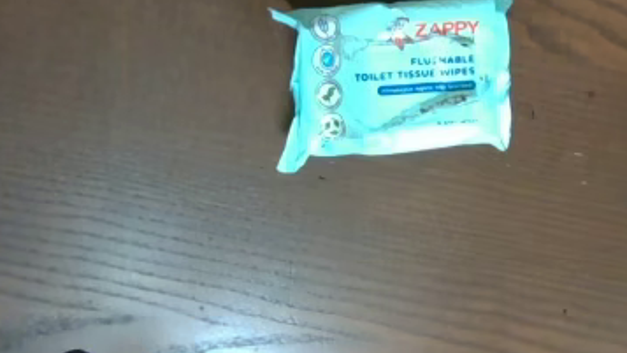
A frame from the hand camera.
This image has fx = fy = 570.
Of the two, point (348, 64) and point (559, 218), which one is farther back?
point (559, 218)
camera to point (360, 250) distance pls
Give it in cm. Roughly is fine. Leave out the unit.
32
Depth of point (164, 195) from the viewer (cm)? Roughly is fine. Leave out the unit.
30
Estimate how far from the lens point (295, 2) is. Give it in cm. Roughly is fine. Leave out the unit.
29
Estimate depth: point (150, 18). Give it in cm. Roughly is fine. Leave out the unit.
28
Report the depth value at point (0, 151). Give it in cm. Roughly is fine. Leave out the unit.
29
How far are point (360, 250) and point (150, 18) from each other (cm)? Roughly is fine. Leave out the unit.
16
